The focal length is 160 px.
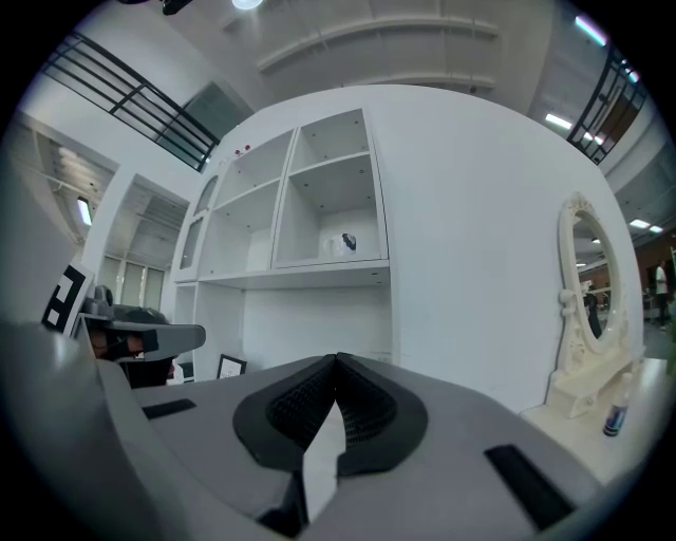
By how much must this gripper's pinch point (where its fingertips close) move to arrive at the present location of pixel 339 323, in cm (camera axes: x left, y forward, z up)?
(-1.2, 43.6, -12.9)

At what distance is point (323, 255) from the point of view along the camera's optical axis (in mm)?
623

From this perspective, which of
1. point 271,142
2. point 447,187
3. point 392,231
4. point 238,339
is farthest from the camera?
point 238,339

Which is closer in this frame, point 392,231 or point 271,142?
point 392,231

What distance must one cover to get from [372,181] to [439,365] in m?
0.615

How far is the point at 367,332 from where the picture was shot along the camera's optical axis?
505 mm

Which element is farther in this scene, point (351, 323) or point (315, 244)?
point (315, 244)

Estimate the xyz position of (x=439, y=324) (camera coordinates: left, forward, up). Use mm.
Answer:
(-311, 424, -161)

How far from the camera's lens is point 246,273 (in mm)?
421

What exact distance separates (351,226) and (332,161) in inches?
10.25

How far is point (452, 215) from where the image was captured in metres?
0.481

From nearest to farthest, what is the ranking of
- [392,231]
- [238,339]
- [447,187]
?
[392,231] → [447,187] → [238,339]

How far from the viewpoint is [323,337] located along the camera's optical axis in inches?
21.66

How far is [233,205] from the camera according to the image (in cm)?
57.1

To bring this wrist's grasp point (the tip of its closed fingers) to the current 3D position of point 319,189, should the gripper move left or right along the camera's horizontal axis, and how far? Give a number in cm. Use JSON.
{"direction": "left", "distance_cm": 5.8}

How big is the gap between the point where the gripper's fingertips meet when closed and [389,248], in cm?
24.1

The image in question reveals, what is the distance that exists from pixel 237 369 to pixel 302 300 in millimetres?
398

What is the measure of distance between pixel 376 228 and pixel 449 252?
0.268 metres

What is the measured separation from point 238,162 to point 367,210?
732 millimetres

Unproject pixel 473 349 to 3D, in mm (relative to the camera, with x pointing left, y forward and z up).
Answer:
(-417, 372, -238)

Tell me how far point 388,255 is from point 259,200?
0.541 metres

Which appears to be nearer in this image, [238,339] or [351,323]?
[351,323]

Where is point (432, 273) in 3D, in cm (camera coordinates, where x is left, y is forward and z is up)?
(-30.2, 46.6, -0.3)

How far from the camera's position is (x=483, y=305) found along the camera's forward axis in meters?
0.392

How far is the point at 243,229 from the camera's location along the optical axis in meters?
0.744

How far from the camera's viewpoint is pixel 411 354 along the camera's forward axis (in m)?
0.432

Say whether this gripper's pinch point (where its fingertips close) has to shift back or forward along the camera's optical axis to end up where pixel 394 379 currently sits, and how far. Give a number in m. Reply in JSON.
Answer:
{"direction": "back", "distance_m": 0.038}
